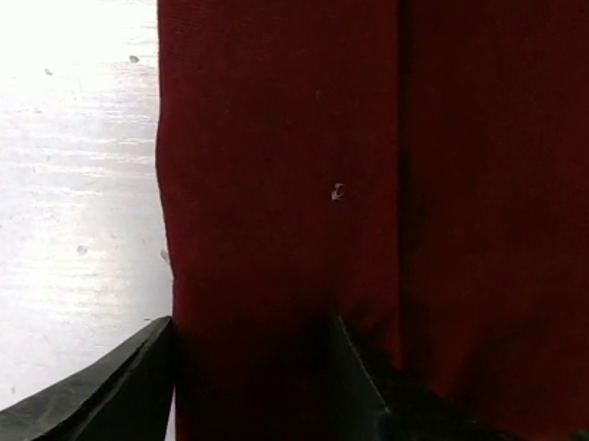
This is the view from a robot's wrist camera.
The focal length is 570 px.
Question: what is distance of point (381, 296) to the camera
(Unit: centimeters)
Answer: 13.9 centimeters

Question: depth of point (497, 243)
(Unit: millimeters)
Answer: 146 millimeters

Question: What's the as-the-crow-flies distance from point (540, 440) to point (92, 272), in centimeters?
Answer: 13.2 centimeters

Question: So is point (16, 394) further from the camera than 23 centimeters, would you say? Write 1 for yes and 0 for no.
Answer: 0

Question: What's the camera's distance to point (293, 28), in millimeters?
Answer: 128 millimeters

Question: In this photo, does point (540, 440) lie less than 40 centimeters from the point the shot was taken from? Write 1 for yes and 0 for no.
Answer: 1

